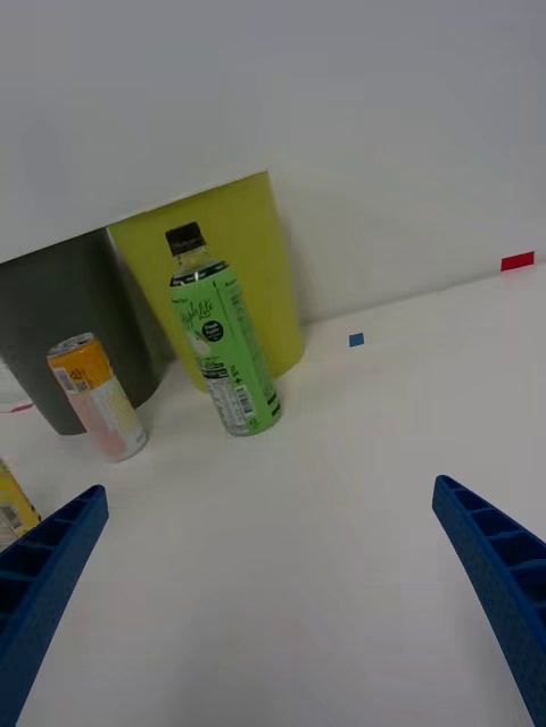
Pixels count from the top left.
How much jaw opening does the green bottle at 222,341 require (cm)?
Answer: The real width of the green bottle at 222,341 is roughly 5.9 cm.
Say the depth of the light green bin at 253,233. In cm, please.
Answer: From where the picture was taken, the light green bin at 253,233 is about 48.0 cm away.
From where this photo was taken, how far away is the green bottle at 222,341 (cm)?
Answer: From the lens, the green bottle at 222,341 is about 40.3 cm away.
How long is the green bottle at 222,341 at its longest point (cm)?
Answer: In real life, the green bottle at 222,341 is about 20.3 cm long.
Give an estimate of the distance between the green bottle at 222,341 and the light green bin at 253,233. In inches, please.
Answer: The light green bin at 253,233 lies at a distance from the green bottle at 222,341 of about 5.7 in.
